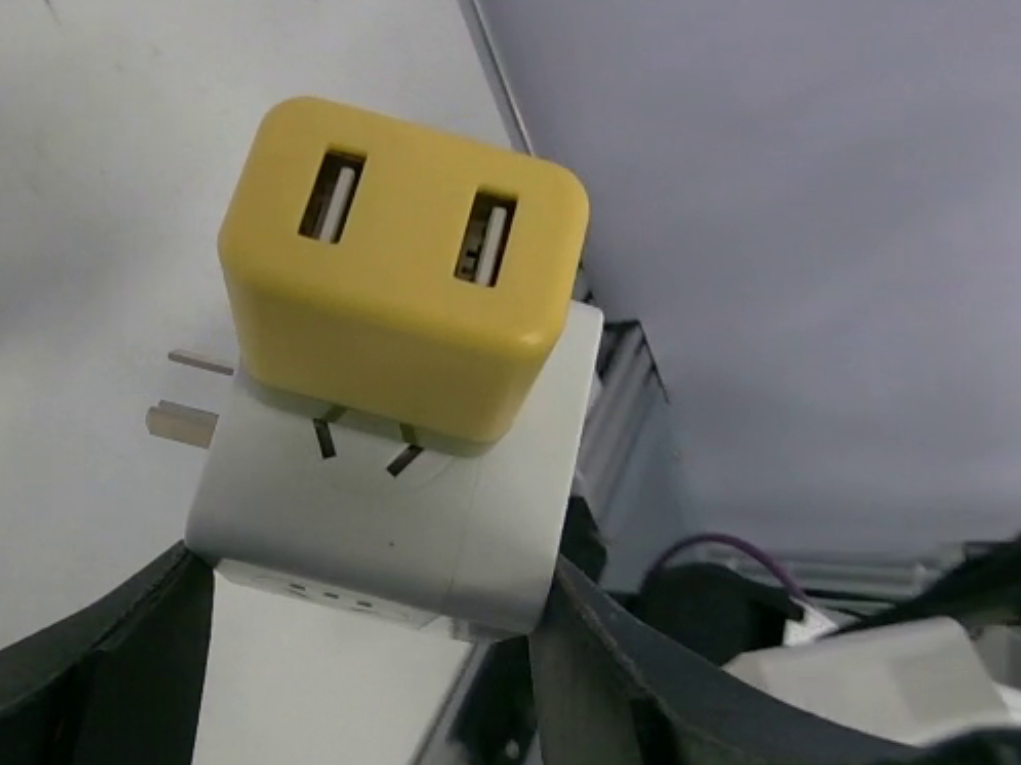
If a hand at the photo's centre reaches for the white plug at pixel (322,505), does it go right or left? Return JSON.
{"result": "left"}
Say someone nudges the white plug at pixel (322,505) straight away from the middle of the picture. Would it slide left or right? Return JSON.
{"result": "left"}
